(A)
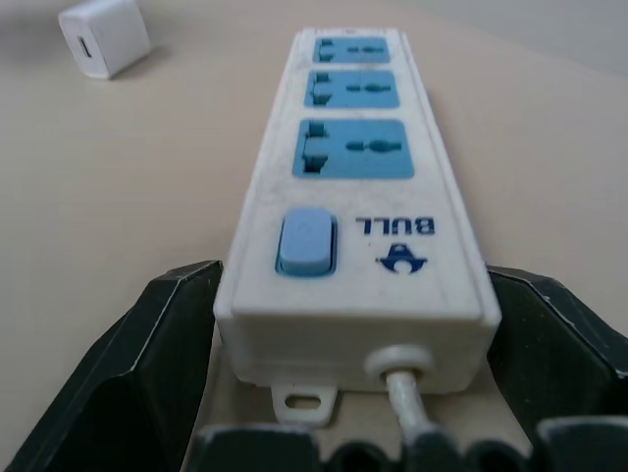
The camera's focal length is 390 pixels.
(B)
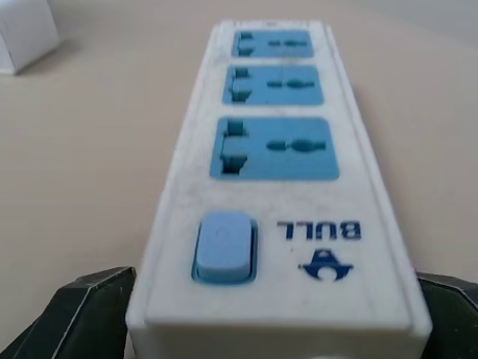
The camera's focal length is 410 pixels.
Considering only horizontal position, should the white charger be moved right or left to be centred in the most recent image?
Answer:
right
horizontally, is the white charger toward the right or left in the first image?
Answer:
left
